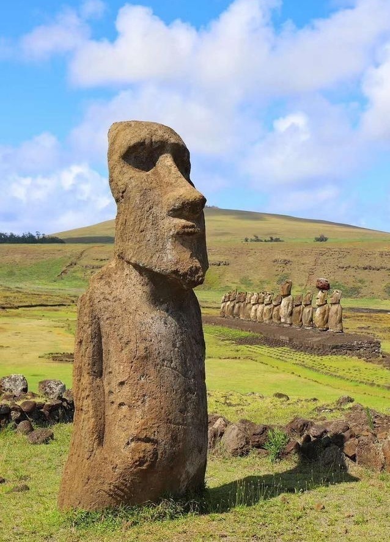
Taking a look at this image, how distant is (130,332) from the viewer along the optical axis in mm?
5879

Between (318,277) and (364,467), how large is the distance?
2652 inches

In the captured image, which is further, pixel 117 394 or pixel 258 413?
pixel 258 413

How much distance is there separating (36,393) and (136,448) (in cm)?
758

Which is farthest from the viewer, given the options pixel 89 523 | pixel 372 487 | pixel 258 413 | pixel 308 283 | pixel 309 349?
pixel 308 283

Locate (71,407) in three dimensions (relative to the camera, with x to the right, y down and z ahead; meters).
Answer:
(-2.28, 2.53, 11.52)

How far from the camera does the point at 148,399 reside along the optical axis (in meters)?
5.74

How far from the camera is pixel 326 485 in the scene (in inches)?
283

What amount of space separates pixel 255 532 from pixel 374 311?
44.7 metres

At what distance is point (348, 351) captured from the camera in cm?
2377

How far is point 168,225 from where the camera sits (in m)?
5.90

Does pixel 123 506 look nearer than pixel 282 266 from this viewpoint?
Yes

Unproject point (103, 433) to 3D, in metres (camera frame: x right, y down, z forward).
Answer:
(-0.86, 1.54, 5.90)

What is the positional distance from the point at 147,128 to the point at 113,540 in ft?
12.6

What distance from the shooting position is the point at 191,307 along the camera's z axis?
6.32 metres

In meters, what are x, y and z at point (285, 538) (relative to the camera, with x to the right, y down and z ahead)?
(0.80, 2.36, 5.52)

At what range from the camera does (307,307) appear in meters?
31.9

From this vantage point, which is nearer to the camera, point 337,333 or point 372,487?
point 372,487

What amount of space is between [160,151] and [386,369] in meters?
15.5

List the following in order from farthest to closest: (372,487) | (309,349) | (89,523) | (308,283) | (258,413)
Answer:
(308,283) > (309,349) > (258,413) > (372,487) > (89,523)

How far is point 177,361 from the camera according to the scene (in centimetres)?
592

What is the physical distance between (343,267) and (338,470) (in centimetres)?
7108

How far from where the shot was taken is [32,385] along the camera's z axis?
14398 millimetres
